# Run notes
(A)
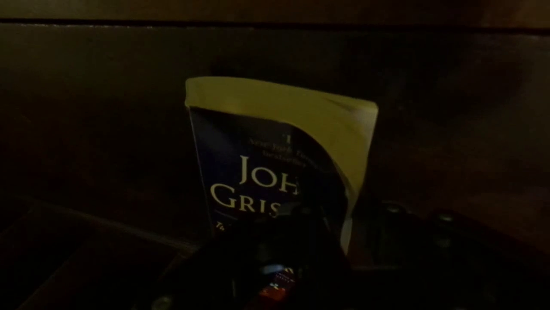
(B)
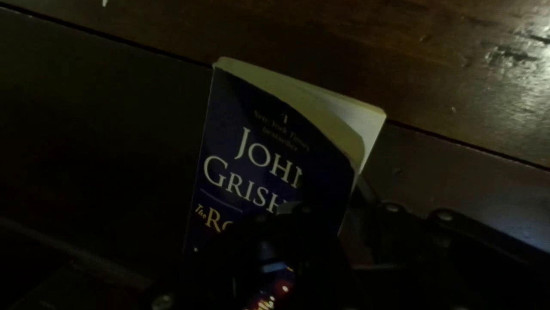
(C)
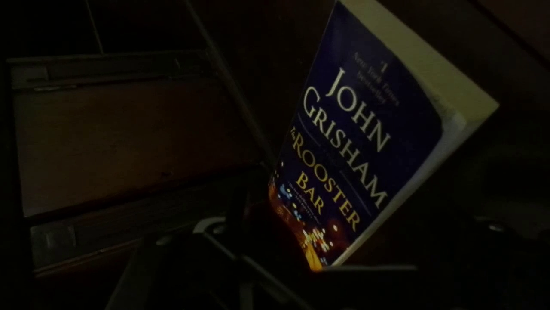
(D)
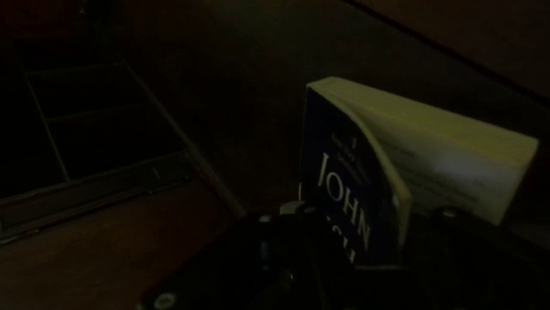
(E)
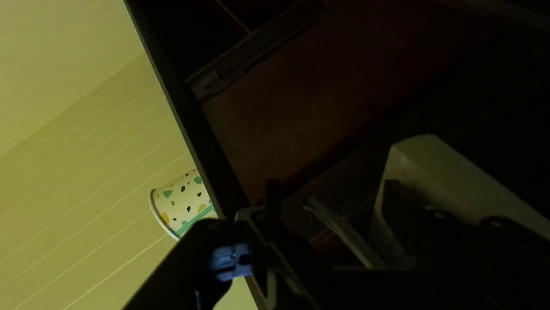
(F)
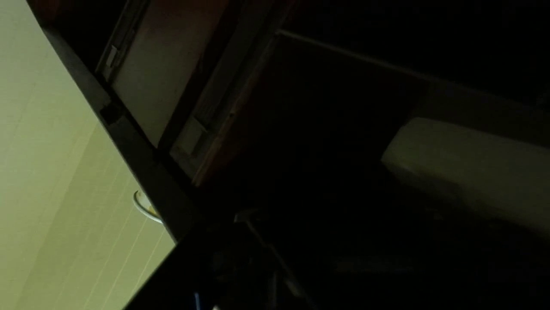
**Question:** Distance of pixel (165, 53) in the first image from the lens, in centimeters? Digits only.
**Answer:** 19.0

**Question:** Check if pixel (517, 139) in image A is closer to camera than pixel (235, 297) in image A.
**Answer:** Nope

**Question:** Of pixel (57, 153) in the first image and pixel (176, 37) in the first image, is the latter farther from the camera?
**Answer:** Nope

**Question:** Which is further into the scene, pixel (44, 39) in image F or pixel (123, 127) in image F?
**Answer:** pixel (44, 39) in image F

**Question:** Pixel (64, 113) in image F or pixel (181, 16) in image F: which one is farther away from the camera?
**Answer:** pixel (64, 113) in image F

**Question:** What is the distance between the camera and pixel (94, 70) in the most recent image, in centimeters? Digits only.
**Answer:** 33.8

